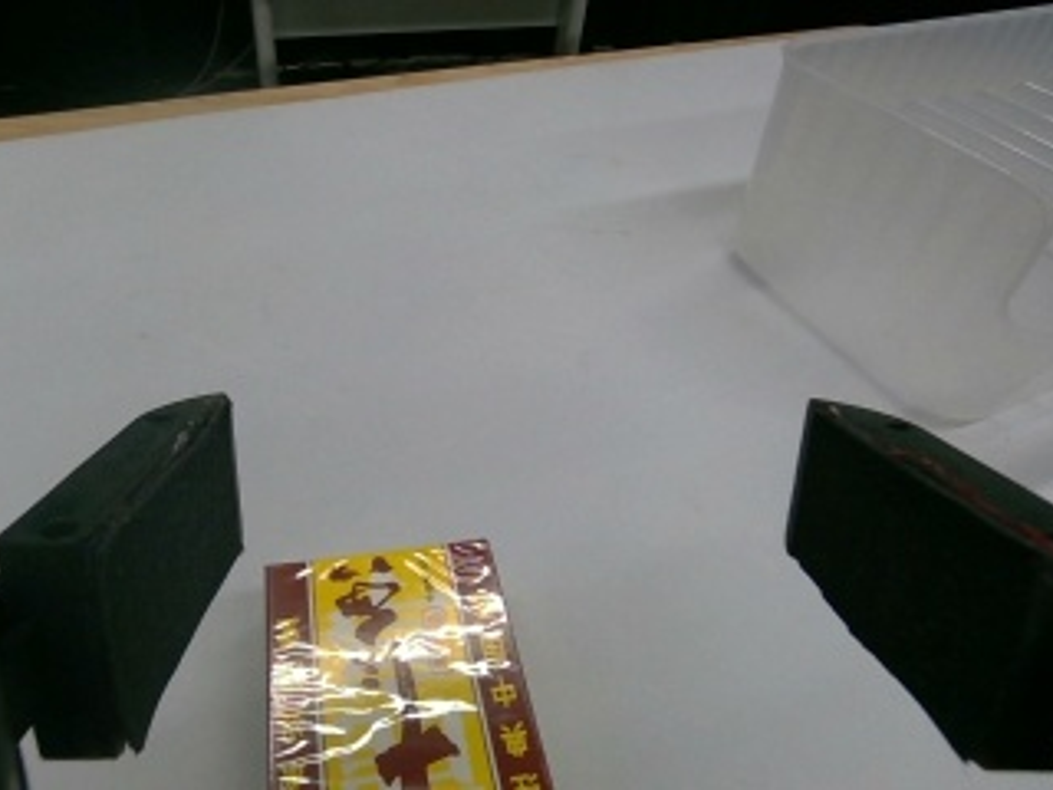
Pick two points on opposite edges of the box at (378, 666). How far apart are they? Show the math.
Physical span ≈ 5.8 cm
Edge pixels: (272, 669), (519, 664)
Apparent span = √((519 - 272)² + (669 - 664)²) = 247 px
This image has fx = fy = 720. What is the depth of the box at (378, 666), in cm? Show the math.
Depth = focal length × physical span / apparent span = 720 × 5.8 / 247 = 16.9 cm
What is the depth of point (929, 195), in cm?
23.2
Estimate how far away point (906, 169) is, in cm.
23.7
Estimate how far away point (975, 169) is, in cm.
21.7
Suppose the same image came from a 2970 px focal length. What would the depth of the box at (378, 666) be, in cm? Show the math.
Depth = focal length × physical span / apparent span = 2970 × 5.8 / 247 = 69.7 cm
